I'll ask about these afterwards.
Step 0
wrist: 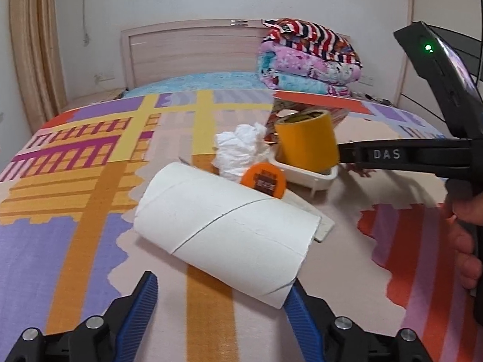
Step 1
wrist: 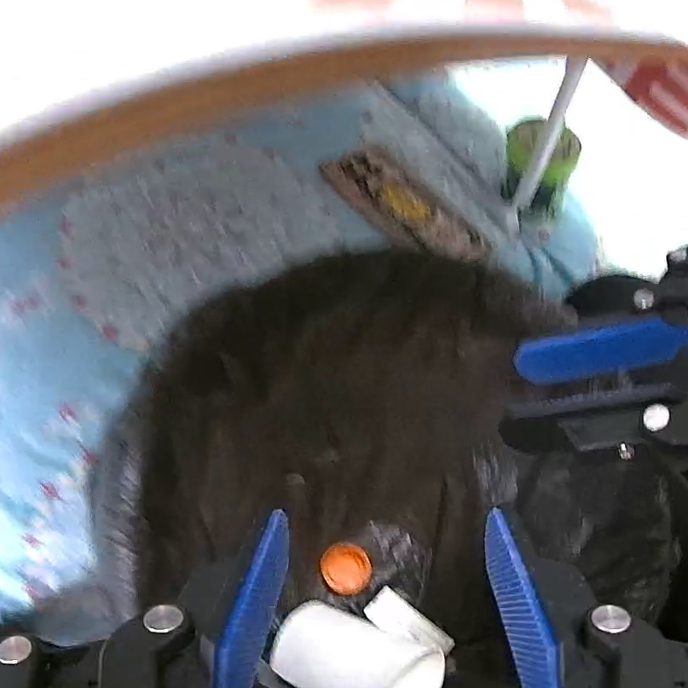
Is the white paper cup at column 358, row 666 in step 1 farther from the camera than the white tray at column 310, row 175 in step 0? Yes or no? yes
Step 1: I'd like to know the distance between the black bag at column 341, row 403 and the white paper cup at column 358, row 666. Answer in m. approx. 0.144 metres
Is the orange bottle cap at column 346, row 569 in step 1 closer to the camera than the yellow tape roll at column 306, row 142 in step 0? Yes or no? no
